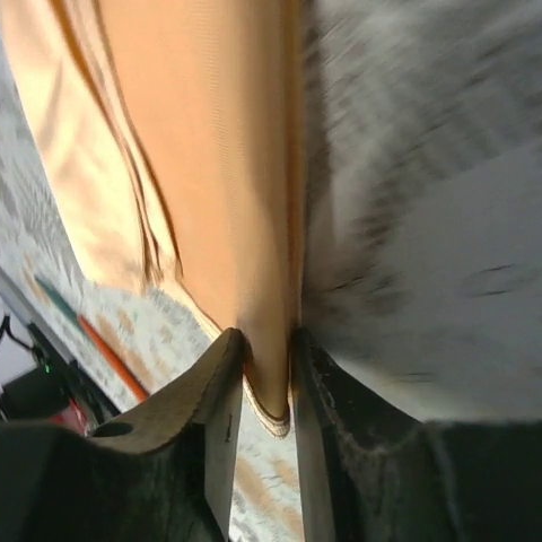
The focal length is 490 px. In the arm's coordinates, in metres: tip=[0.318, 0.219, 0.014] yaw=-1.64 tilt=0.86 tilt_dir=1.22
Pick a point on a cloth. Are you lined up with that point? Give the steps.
Cloth: pixel (159, 84)
Going straight down, the gripper lands at: (266, 336)
Gap right in the picture ≈ -0.054 m
Gap up in the picture ≈ 0.063 m
Picture right, in the arm's axes = (cos(yaw), sin(yaw)) = (cos(-1.64), sin(-1.64)) = (-0.069, -0.998)
Picture up, in the arm's axes = (-sin(yaw), cos(yaw)) = (0.998, -0.069)
Move = gap right × picture right + gap up × picture up = -0.054 × (-0.069, -0.998) + 0.063 × (0.998, -0.069) = (0.067, 0.050) m
New position = tip + move = (0.318, 0.219) + (0.067, 0.050) = (0.385, 0.269) m
Length of the move = √(0.067² + 0.050²) = 0.084 m
Lined up (within 0.02 m)? 0.084 ≥ 0.02, so no
